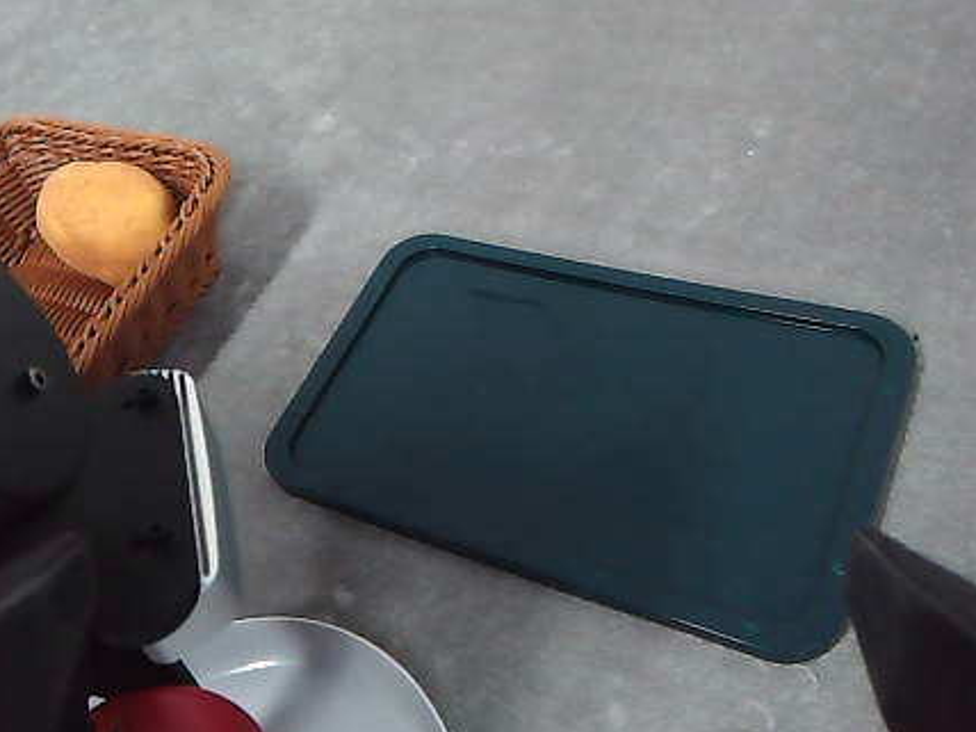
### What's the distance from my viewpoint to the dark green tray, in cm?
45.7 cm

### Depth-wise, the grey tabletop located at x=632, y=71 or the wicker basket: which comes first?
the wicker basket

### What distance separates the orange fruit from the camera, in cm?
54.0 cm

